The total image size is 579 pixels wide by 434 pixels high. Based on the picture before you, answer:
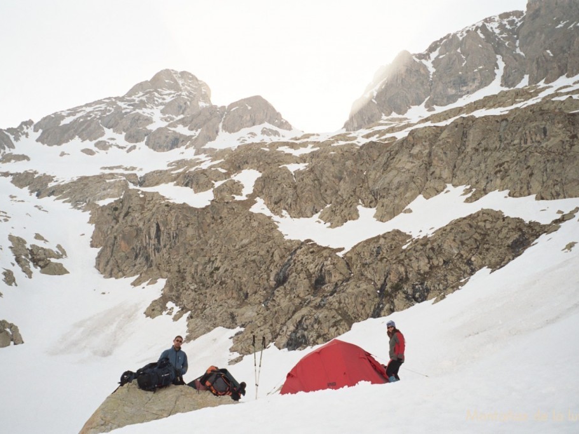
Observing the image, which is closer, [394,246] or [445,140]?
[394,246]

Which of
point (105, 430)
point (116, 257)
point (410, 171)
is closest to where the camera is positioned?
point (105, 430)

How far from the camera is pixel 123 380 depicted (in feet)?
35.9

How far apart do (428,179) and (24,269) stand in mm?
67207

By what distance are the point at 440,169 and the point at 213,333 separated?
38.2 m

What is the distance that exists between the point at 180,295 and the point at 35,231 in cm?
4305

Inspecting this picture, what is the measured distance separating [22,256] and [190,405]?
218 ft

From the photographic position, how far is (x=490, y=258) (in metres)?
31.9

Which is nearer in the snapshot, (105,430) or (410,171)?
(105,430)

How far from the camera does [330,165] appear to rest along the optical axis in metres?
60.7

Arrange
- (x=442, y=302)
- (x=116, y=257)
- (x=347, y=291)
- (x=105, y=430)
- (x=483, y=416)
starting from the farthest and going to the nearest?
(x=116, y=257)
(x=347, y=291)
(x=442, y=302)
(x=105, y=430)
(x=483, y=416)

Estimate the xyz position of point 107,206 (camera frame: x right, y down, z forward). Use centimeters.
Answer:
(-4105, -230, 7539)

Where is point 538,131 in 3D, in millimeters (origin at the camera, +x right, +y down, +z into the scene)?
(31837, -10902, 44430)

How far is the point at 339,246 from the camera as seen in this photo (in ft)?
143

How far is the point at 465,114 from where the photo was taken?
63989 mm

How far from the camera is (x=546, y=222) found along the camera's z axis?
3238 centimetres

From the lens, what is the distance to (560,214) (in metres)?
32.9

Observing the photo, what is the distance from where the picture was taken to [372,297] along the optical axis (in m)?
34.1

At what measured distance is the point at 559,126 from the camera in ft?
142

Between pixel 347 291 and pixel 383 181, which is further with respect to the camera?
pixel 383 181

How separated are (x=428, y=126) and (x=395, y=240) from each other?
2821 cm

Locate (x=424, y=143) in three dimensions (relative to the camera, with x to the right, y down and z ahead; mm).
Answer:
(21381, -11574, 54456)

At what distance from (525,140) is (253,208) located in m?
39.7
